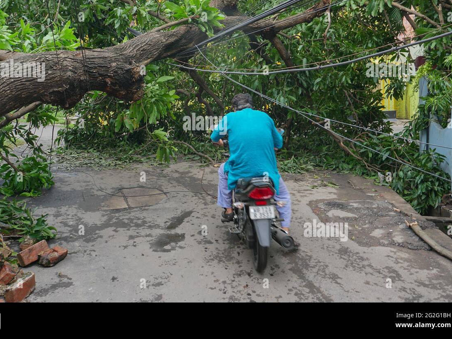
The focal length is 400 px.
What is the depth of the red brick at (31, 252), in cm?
411.3
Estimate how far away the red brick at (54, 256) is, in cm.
418.4
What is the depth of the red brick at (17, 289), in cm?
349.2
